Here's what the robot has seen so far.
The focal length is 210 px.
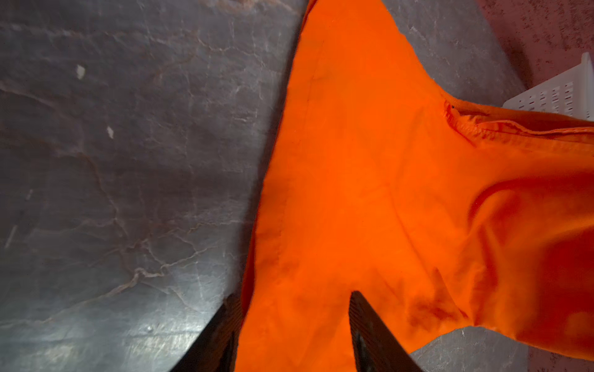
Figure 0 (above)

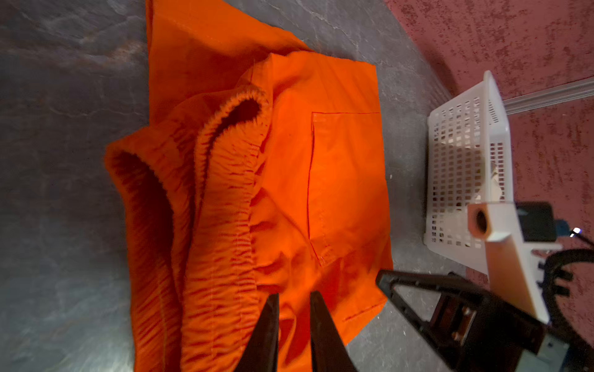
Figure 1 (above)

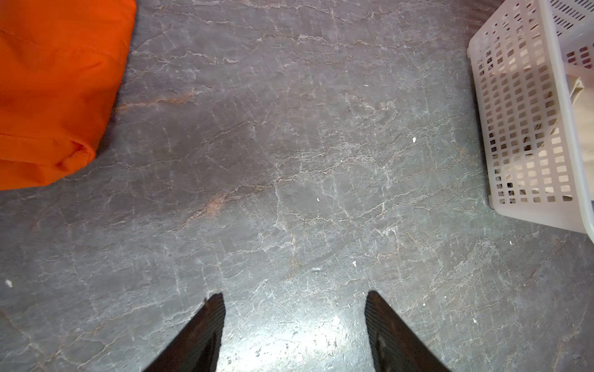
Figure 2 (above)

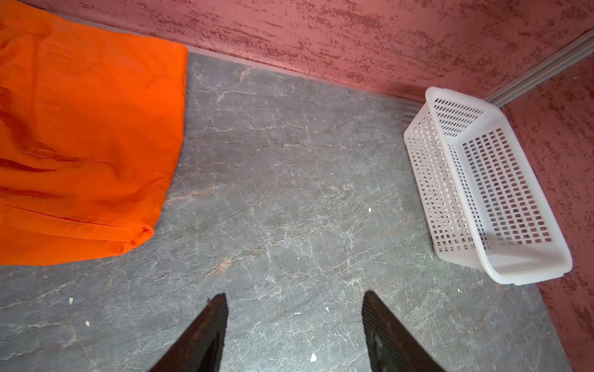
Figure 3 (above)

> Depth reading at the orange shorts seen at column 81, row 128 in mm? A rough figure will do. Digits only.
261
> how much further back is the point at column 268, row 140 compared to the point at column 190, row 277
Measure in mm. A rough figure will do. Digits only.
109
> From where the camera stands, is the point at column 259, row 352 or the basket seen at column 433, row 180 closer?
point at column 259, row 352
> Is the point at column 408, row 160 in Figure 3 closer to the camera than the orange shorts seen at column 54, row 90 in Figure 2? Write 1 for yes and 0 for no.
0
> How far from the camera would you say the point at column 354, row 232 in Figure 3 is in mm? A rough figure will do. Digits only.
371
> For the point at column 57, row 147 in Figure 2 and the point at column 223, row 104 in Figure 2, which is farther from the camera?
point at column 223, row 104 in Figure 2
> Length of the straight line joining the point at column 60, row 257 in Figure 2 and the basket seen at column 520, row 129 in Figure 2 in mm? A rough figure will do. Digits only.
504
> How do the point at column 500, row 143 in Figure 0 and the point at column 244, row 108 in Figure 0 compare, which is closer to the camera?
point at column 244, row 108 in Figure 0
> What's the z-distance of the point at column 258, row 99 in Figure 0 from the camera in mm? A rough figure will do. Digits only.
154
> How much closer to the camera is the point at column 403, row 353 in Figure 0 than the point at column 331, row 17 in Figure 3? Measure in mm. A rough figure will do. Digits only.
316
